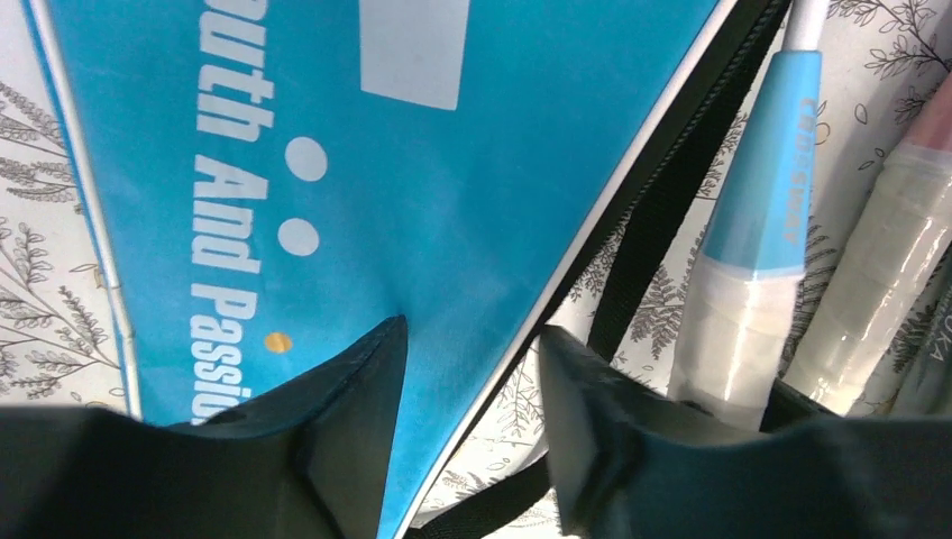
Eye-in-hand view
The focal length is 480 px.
How far is the fingertip position from the blue cover @ (x=348, y=179)?
1. 0.206 metres
2. 0.110 metres
3. 0.387 metres
4. 0.059 metres
-> 4. 0.059 metres
